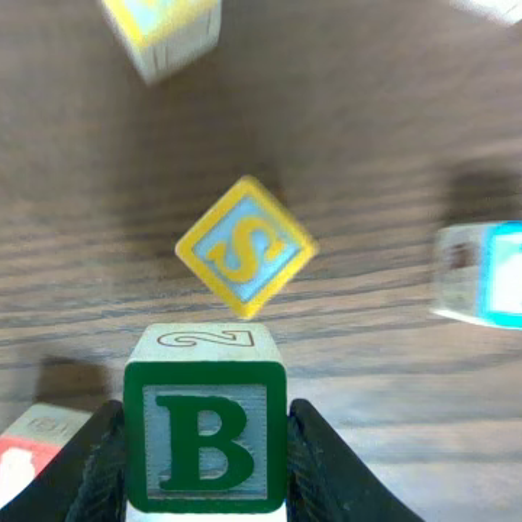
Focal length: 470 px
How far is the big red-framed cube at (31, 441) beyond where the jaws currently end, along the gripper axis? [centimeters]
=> 2.9 cm
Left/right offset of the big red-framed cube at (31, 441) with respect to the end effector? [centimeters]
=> Left by 4.8 cm
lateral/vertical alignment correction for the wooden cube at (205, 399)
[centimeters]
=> Right by 0.2 cm and up by 1.4 cm
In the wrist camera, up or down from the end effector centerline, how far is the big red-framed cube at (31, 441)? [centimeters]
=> Down by 3.5 cm
